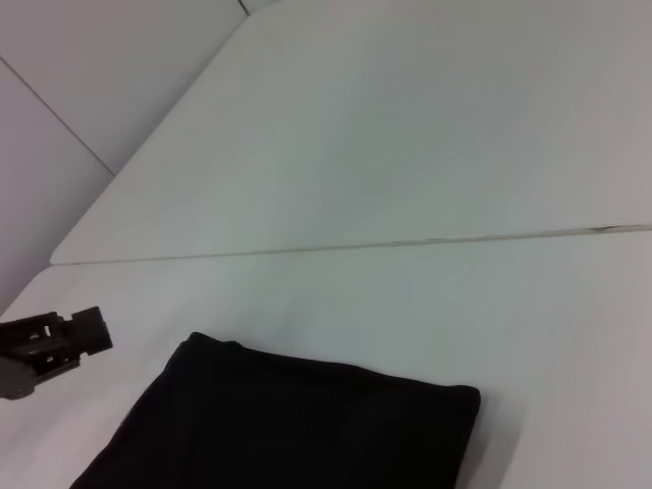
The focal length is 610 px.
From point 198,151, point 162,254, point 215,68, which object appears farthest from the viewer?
point 215,68

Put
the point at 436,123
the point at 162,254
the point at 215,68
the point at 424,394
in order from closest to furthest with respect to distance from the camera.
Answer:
the point at 424,394 < the point at 436,123 < the point at 162,254 < the point at 215,68

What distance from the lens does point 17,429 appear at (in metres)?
0.56

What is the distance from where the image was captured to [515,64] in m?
0.54

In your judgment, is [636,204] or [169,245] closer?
[636,204]

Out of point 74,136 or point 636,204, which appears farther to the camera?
point 74,136

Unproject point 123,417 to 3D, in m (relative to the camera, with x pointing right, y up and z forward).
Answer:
(-0.162, -0.133, 0.485)

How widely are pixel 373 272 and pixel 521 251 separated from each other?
108 mm

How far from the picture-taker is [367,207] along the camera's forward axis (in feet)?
1.67

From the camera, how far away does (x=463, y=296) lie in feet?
1.26

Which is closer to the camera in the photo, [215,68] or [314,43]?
[314,43]

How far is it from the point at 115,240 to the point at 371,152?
0.35 m

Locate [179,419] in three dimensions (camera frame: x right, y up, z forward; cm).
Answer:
(-10.7, -12.2, 43.8)

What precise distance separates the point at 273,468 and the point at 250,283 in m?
0.19

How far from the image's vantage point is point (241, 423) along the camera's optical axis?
0.40m

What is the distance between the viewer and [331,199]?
0.55 m

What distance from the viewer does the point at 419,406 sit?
34.2 cm

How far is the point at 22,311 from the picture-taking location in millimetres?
744

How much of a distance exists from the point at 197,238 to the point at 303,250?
0.536ft

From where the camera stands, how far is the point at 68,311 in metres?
0.68

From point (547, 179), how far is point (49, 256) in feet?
2.34

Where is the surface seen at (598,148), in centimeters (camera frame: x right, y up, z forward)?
(17.7, 6.5, 41.4)

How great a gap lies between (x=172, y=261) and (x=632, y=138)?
430 millimetres
